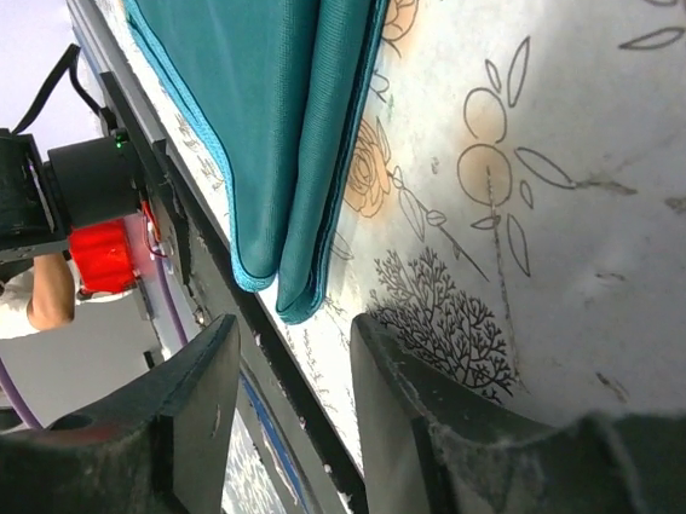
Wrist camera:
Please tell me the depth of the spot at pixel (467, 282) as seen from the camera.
10.6 centimetres.
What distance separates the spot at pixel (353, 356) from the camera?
14.0 centimetres.
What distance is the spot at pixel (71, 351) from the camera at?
202.2 centimetres.
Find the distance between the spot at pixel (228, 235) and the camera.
25.3 centimetres.
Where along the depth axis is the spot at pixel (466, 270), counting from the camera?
10.5 centimetres.
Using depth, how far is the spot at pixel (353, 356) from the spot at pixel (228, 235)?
13.3 centimetres.
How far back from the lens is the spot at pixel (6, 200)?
32.2 centimetres.
